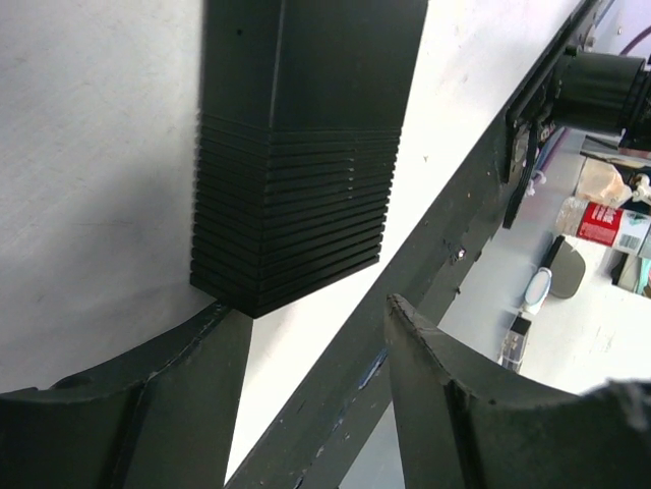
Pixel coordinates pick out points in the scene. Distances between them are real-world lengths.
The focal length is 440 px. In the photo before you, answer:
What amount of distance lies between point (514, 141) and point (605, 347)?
234.3 centimetres

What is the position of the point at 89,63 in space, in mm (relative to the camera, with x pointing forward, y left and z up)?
(90, 48, 37)

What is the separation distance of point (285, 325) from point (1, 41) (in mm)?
132

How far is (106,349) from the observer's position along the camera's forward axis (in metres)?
0.117

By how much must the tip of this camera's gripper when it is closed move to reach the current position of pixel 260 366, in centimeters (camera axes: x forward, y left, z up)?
(3.0, 2.3, -3.1)

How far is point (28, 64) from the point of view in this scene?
82 mm

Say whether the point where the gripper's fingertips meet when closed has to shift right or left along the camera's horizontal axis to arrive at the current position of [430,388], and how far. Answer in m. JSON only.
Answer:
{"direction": "right", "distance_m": 0.022}

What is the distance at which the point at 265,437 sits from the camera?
0.202 meters

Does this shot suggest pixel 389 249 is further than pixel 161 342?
Yes

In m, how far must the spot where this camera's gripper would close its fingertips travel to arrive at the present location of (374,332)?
0.121

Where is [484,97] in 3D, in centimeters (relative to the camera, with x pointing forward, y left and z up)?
(27.6, -10.0, 9.2)

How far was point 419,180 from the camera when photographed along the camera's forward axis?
240 mm

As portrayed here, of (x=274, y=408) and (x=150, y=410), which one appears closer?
(x=150, y=410)

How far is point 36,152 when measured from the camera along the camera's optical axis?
0.088 m

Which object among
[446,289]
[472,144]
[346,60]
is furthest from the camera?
[446,289]

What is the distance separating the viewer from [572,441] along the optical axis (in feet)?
0.124

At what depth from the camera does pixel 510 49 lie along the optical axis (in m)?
0.284

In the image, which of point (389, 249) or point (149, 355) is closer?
point (149, 355)

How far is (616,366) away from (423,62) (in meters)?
2.497

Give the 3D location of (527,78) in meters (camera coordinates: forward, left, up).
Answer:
(0.337, -0.156, 0.127)

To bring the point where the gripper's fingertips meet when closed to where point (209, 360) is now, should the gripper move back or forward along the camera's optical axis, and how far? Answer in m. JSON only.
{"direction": "back", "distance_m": 0.048}

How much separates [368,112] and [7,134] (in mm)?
88

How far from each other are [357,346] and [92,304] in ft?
0.538

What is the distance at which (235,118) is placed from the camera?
0.347ft

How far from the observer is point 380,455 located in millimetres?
359

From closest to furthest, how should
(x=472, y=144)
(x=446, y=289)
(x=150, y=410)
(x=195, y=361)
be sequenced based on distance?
(x=150, y=410) < (x=195, y=361) < (x=472, y=144) < (x=446, y=289)
